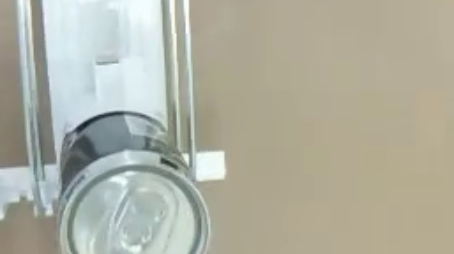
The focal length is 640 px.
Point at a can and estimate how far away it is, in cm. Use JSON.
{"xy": [135, 221], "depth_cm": 22.7}
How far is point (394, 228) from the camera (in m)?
0.405
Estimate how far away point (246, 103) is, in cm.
36.9
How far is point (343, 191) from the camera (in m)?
0.393
